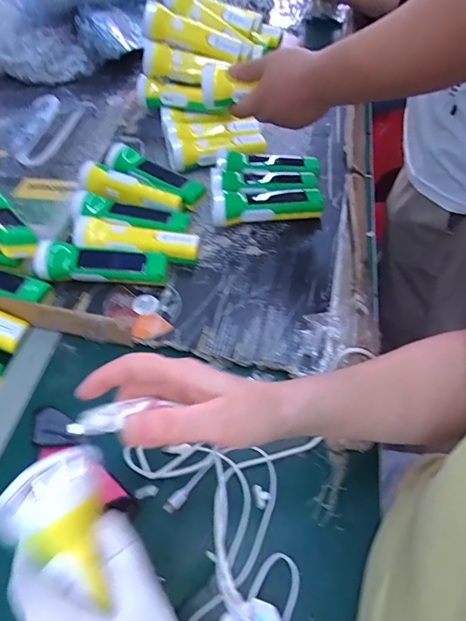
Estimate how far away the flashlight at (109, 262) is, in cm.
55.5
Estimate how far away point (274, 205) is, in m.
0.603
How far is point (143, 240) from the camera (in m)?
0.563
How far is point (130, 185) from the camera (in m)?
0.622
